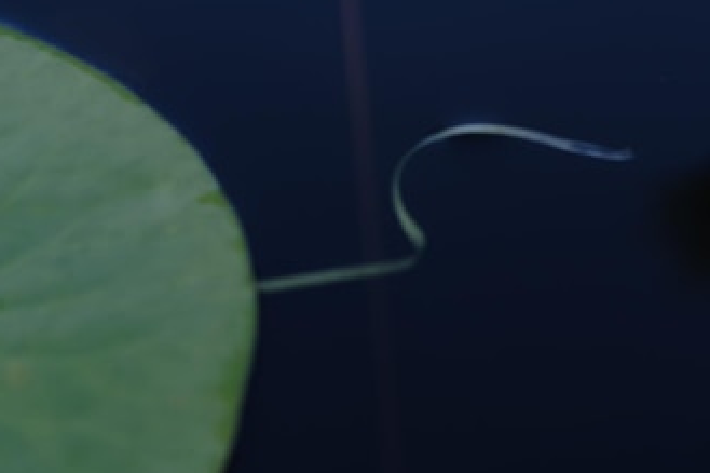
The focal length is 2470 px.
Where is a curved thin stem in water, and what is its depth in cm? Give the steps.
Pixel: (413, 221)
Endpoints: (262, 290), (581, 139)
Span in pixels = √((581 − 262)² + (290 − 139)²) = 353 px
Real span ≈ 11.5 cm
Distance = focal length × real span / span in pixels = 2470 × 11.5 / 353 = 80.5 cm
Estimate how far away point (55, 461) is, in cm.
73.2
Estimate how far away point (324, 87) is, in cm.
85.0
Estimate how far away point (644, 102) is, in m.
0.836
